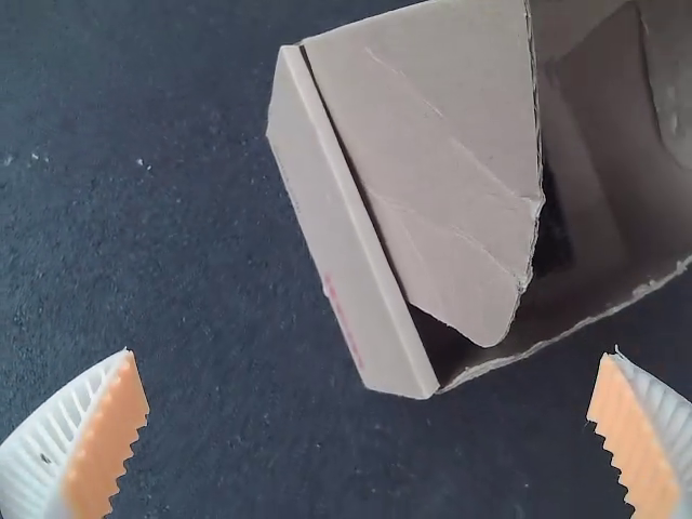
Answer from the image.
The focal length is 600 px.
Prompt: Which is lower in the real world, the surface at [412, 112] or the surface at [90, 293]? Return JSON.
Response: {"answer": "surface at [90, 293]"}

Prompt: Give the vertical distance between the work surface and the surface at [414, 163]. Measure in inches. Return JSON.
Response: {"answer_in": 3.7}

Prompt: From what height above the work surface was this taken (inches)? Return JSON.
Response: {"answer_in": 10.3}

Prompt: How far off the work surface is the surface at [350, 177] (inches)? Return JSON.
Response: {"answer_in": 3.4}

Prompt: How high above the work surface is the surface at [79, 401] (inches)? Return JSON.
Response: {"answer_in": 5.7}

